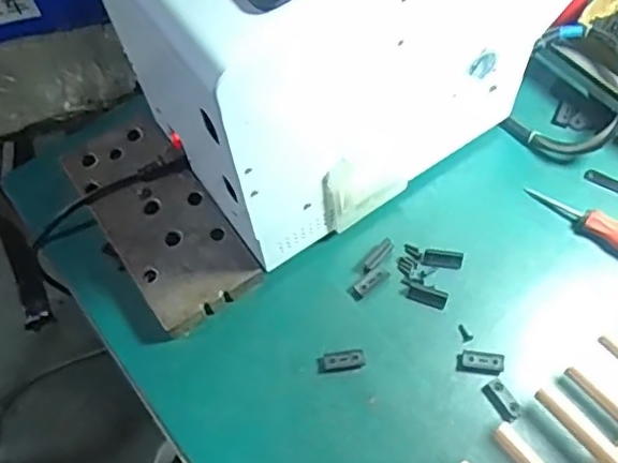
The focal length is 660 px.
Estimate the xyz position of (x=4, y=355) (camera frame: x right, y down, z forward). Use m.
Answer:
(-0.699, 0.285, 1.517)

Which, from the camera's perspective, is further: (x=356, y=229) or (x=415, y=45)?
(x=356, y=229)

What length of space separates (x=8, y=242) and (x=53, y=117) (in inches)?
29.98

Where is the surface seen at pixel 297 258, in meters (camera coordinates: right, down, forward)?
(-0.011, 0.026, 0.622)

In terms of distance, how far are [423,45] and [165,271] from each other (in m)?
0.304

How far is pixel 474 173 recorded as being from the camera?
2.201ft

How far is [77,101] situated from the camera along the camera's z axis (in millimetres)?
1044

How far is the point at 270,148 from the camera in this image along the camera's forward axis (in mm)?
460

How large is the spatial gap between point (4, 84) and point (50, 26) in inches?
4.79

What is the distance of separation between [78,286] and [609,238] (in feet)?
1.650

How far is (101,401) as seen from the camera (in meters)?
1.427

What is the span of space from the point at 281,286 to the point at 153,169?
17.3 cm

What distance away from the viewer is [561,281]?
1.999ft

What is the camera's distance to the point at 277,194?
20.15 inches

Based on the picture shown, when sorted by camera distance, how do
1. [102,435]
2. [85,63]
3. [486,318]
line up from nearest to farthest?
[486,318]
[85,63]
[102,435]

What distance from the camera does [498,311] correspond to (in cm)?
59.6

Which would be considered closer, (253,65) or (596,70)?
(253,65)

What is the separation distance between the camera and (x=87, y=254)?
648 mm

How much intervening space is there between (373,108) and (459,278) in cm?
20.0

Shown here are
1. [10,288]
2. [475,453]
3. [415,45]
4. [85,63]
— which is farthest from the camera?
[10,288]

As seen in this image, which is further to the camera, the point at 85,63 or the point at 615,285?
the point at 85,63

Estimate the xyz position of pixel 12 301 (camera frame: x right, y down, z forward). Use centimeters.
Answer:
(-71.2, 16.9, 158.4)

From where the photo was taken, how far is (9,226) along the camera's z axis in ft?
5.463
